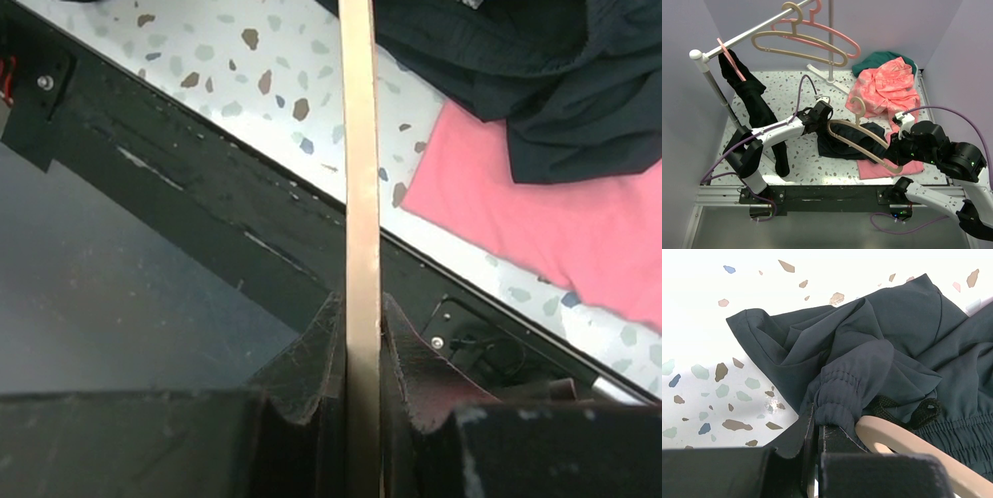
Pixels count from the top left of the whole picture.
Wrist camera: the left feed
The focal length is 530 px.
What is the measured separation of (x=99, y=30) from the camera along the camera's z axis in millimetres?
504

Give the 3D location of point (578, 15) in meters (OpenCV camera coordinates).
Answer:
(0.152, -0.143, 0.305)

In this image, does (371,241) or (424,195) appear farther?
(424,195)

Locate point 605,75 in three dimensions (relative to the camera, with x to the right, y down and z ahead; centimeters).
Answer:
(16.7, -10.5, 30.3)

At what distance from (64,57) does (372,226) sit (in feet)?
1.68

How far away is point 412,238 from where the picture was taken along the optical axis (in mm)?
428

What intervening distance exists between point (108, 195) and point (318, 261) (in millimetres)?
222

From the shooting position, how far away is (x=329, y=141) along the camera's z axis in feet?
1.45

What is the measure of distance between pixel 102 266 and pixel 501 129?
0.40m

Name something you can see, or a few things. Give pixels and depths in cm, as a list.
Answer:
- pink cloth (623,226): 36.1 cm

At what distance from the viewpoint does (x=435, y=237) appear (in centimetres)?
42.2

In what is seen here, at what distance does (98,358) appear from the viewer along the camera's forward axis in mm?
543

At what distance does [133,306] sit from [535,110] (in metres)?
0.40

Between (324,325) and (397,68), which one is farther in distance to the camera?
(397,68)

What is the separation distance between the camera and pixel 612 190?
36.1 cm

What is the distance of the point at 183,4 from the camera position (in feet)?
1.54

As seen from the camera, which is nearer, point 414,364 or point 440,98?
point 414,364

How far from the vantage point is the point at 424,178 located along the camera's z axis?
1.338ft
